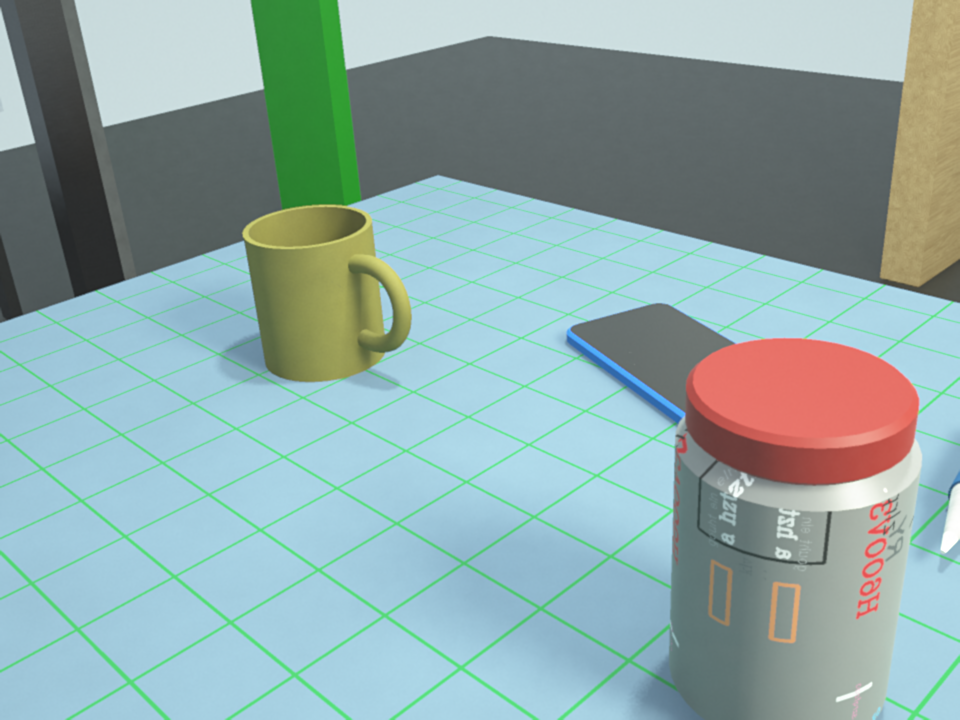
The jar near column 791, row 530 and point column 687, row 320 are 0.316 metres apart.
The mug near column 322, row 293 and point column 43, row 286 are 2.992 metres apart.
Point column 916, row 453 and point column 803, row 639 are 0.062 metres apart.
